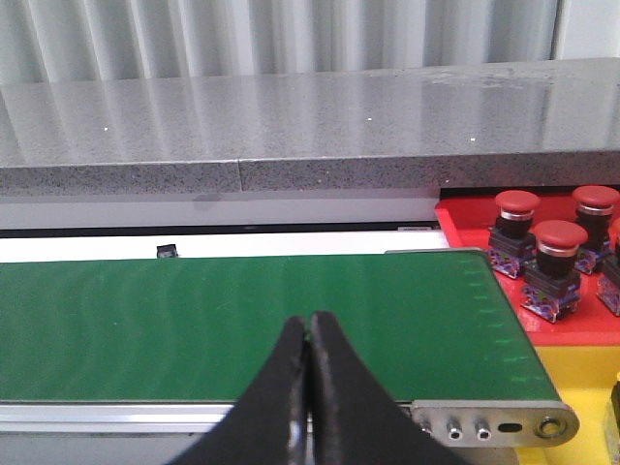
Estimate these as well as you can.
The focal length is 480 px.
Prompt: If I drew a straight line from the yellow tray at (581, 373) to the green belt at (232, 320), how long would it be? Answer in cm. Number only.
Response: 24.0

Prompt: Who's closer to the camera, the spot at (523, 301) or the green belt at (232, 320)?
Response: green belt at (232, 320)

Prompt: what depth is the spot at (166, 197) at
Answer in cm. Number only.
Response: 56.8

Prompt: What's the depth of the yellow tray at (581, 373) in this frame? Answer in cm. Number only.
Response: 32.9

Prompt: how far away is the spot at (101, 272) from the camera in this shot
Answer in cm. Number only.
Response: 37.7

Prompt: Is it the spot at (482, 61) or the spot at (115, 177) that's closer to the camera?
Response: spot at (115, 177)

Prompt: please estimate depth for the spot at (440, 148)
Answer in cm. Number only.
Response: 52.0

